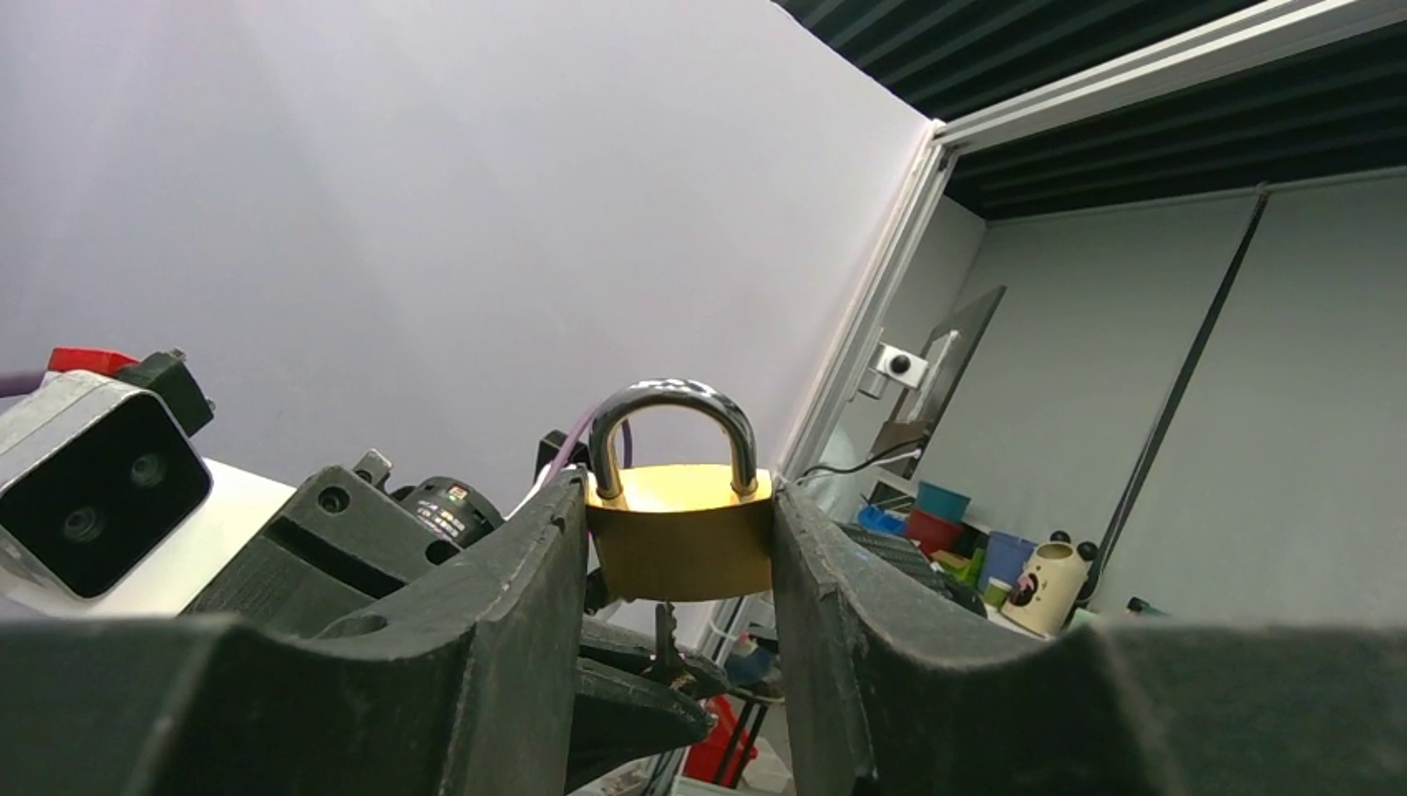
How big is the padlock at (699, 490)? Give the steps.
Real size ~ 3.5 cm
Endpoints: (589, 490), (774, 490)
Size in pixels = 774 - 589 = 185 px
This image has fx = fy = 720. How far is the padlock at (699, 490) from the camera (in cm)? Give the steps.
Distance = focal length * real size / size in pixels = 720 * 3.5 / 185 = 13.6 cm
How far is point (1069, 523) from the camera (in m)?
2.899
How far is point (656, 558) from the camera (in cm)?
13.2
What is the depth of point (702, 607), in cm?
89.5
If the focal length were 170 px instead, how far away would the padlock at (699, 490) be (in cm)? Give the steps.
Distance = focal length * real size / size in pixels = 170 * 3.5 / 185 = 3.2 cm
